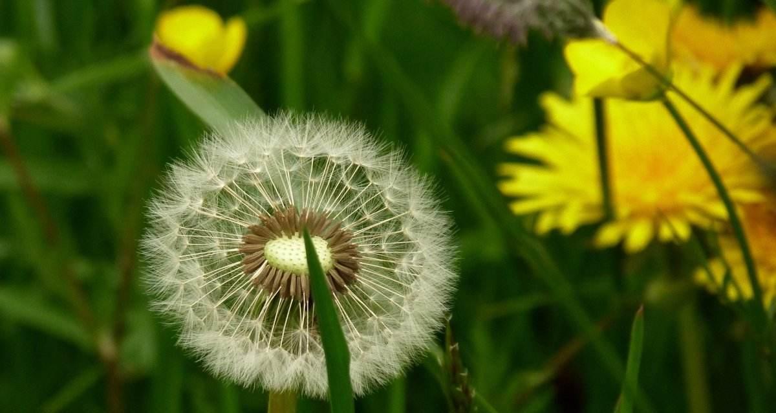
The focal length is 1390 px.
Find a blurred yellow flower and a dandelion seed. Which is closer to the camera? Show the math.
Blurred yellow flower: at (202, 37), depth ~ 23.4 cm
Dandelion seed: at (264, 252), depth ~ 20.0 cm
Comparison: 20.0 < 23.4
Closer: dandelion seed
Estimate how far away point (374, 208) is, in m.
0.223
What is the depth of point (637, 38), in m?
0.215
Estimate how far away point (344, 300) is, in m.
0.211
